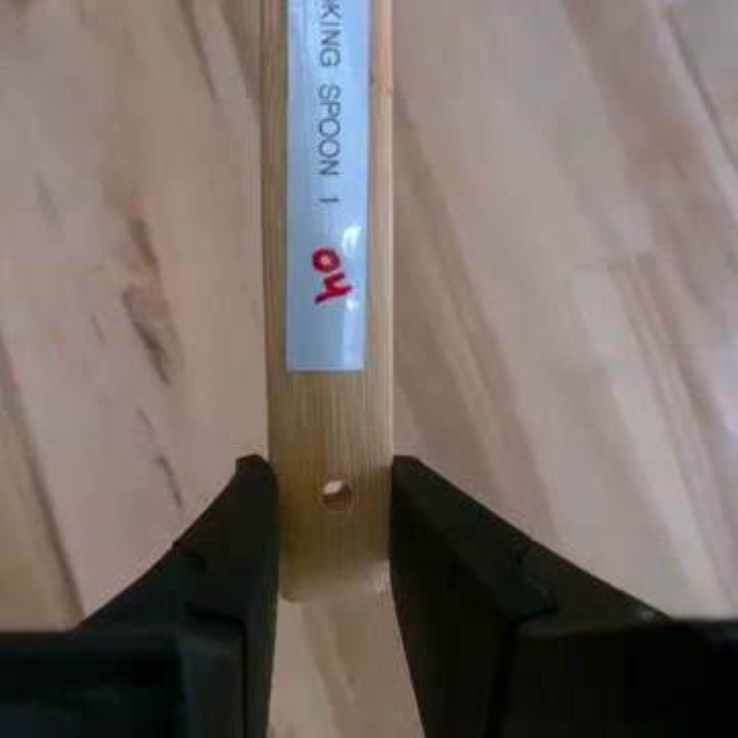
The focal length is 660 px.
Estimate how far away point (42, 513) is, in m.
0.178
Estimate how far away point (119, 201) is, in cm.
20.3
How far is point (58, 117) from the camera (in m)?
0.206
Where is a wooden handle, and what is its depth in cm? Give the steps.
Pixel: (329, 406)
Edges: (265, 300), (390, 300)
Size in the image = 390 - 265 = 125 px
Actual size ≈ 1.9 cm
Depth = focal length · actual size / size in the image = 660 · 1.9 / 125 = 10.0 cm
